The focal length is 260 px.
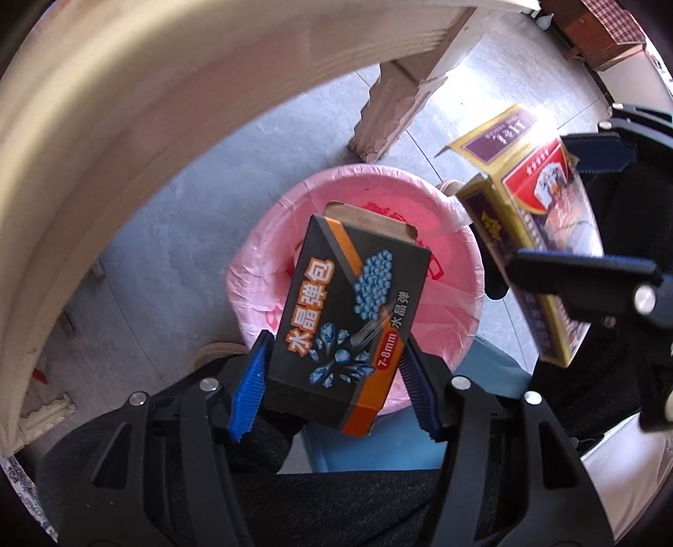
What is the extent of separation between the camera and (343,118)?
51.0 centimetres

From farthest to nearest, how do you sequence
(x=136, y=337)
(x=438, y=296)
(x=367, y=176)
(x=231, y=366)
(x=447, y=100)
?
(x=447, y=100)
(x=136, y=337)
(x=438, y=296)
(x=367, y=176)
(x=231, y=366)

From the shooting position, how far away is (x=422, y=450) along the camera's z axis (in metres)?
0.238

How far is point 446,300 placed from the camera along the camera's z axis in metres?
0.298

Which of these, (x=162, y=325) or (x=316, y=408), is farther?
(x=162, y=325)

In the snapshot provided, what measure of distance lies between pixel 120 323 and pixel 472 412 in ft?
2.206

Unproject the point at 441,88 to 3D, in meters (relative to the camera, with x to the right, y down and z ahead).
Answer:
(0.289, -0.501, 0.542)

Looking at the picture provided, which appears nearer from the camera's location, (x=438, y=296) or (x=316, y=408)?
(x=316, y=408)

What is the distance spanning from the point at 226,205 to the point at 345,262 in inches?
18.10

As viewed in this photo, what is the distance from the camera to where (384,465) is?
239mm

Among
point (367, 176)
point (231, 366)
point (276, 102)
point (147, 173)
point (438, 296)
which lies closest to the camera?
point (231, 366)

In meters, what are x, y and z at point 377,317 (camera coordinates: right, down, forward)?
(0.016, 0.018, 0.097)

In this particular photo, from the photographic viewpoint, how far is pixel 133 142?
71 mm

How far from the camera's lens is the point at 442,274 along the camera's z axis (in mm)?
315

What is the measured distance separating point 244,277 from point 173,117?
0.160m

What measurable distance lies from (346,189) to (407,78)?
0.542ft

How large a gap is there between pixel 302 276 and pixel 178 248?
485mm

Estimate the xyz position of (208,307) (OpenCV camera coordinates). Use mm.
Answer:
(-258, 74, 474)

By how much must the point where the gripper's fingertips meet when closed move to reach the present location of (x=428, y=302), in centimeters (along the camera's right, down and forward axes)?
(12.5, 0.8, 20.3)

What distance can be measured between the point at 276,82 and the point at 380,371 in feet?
0.491

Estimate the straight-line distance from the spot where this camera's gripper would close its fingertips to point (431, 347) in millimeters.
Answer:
205

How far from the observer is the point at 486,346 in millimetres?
328

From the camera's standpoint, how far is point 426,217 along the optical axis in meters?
0.281

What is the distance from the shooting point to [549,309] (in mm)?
71

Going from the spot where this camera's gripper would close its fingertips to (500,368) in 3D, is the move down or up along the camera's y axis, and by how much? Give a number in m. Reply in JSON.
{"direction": "down", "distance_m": 0.094}

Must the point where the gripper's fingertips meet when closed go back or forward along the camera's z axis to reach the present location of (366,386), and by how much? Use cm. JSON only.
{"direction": "back", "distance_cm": 3.5}

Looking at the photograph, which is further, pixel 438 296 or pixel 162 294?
pixel 162 294
